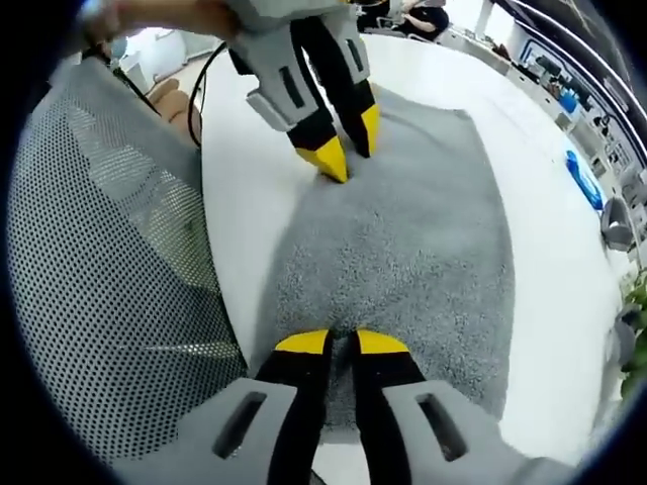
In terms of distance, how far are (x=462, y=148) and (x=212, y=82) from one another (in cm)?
43.7

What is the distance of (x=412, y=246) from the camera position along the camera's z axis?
14.2 centimetres

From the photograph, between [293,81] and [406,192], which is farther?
[406,192]

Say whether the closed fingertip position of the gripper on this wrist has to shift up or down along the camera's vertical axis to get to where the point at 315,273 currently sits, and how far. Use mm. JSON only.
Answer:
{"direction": "up", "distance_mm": 31}

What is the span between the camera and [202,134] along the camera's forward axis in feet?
0.681

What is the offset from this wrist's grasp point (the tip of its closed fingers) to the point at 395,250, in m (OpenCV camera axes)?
(0.030, -0.045, 0.014)

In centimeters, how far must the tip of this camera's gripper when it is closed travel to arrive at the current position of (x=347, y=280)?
2.8

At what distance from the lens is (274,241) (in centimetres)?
15.1

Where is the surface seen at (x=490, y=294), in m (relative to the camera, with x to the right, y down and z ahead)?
(0.117, 0.044, 0.125)

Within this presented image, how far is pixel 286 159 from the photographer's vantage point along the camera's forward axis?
186 mm

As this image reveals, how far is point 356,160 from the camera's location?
177 mm

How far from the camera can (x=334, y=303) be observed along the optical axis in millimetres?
128

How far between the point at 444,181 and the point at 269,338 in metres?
0.187

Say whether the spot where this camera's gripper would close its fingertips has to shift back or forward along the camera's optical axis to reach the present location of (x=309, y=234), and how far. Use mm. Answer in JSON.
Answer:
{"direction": "forward", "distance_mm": 23}

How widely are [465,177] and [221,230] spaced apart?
0.225 metres

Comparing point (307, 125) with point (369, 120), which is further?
point (369, 120)

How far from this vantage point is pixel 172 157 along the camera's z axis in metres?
0.156

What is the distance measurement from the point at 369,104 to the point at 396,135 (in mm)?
68

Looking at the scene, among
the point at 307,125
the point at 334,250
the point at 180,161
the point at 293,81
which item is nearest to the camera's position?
the point at 293,81

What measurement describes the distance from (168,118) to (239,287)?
814mm

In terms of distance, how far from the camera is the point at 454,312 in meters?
0.120

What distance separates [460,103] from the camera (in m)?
0.276

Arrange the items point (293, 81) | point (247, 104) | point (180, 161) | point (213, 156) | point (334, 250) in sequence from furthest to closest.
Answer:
point (247, 104) > point (213, 156) > point (180, 161) > point (334, 250) > point (293, 81)

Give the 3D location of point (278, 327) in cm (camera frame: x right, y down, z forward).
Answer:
(-3.5, 5.8, 12.2)

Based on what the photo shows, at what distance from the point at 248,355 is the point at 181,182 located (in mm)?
163

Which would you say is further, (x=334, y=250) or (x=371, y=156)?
(x=371, y=156)

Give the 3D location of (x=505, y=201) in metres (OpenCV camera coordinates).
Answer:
(0.192, -0.038, 0.182)
